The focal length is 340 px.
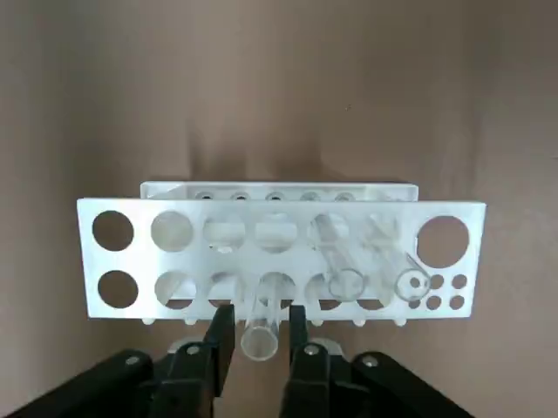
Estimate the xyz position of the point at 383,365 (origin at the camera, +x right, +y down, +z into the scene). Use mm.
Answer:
(30, 44, 99)

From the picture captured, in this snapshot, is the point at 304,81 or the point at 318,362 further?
the point at 304,81

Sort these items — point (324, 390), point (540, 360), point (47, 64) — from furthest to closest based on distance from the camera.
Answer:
point (540, 360)
point (47, 64)
point (324, 390)

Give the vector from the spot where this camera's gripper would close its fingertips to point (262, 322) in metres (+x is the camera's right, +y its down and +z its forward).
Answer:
(0.001, -0.003, -0.009)

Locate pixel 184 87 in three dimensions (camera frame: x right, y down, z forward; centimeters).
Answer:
(-7.4, -9.7, 25.8)

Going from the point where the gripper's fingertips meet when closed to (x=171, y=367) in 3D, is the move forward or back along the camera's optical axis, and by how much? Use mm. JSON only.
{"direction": "back", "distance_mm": 57}

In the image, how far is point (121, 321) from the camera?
0.296m

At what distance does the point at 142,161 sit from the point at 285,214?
0.485 feet

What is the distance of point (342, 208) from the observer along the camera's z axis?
7.16 inches

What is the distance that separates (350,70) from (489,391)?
31.9 centimetres

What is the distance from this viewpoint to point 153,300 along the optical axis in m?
0.189

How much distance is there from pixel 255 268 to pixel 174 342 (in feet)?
0.533

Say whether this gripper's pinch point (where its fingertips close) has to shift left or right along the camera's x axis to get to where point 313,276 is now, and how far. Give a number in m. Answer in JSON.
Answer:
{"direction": "right", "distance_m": 0.027}

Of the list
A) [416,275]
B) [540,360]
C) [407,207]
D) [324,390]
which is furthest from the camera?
[540,360]

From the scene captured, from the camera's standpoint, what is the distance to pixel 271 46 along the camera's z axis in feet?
0.831

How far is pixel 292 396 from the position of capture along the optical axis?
0.080 metres

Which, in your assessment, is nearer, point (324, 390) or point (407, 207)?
point (324, 390)

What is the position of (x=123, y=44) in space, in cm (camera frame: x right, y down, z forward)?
(-11.8, -12.7, 25.1)

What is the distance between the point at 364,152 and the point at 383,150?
1.5 centimetres

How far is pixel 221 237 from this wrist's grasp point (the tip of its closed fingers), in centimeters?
5.3

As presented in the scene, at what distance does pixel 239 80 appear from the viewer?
10.15 inches

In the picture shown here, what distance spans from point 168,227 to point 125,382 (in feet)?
0.335

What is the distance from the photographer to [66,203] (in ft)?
0.901

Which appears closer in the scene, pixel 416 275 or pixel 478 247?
pixel 416 275

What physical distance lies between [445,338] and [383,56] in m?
0.249

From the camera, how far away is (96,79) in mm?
256

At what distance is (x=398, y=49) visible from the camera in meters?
0.255
